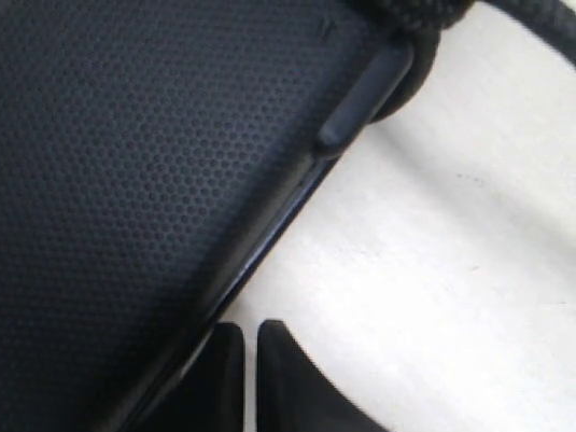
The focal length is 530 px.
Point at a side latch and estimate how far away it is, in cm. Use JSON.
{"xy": [360, 98], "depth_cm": 10.5}
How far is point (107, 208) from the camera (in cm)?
10.7
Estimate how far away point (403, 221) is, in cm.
15.7
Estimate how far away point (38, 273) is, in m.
0.11
